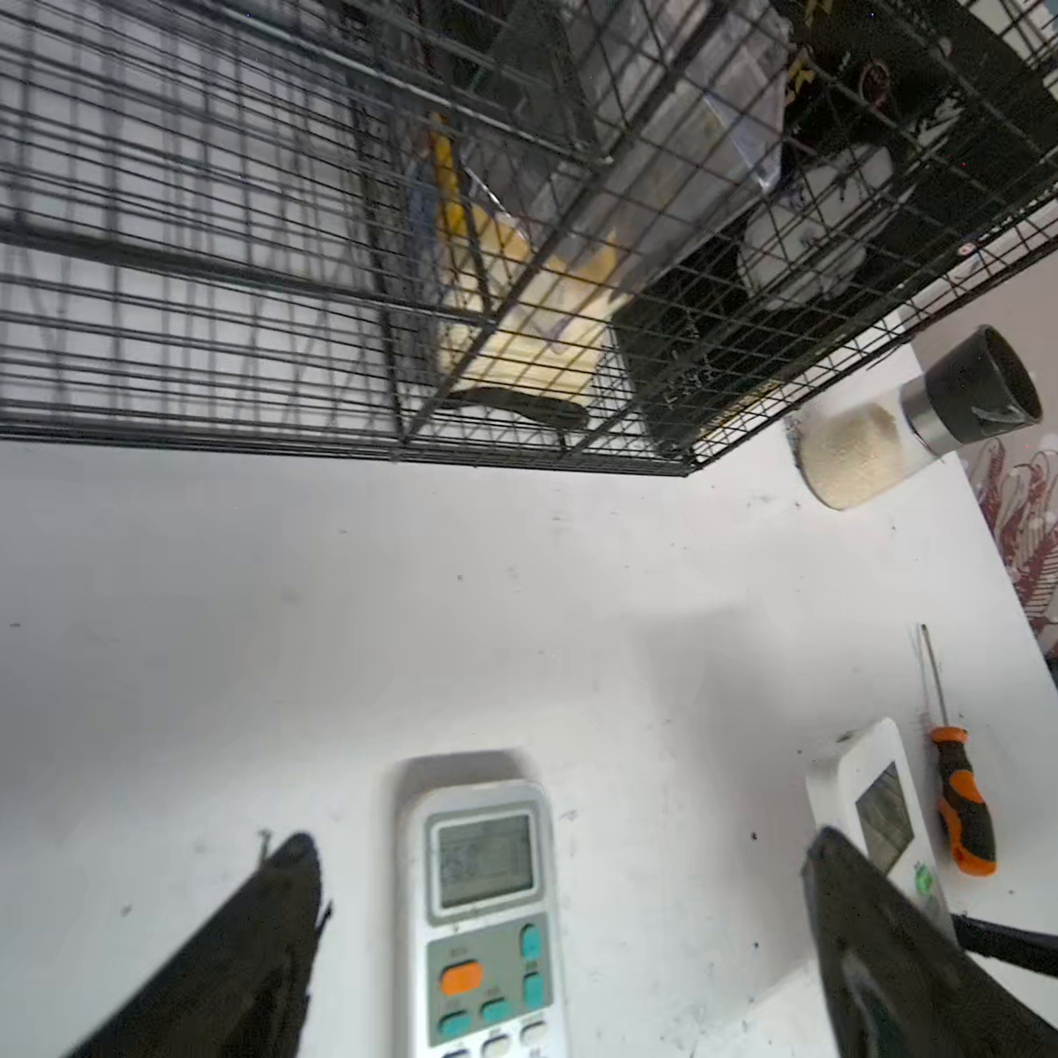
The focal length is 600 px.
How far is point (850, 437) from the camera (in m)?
0.403
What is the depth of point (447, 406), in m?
0.228
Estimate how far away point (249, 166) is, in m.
0.263
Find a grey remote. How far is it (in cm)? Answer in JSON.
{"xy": [482, 924], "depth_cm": 19.2}
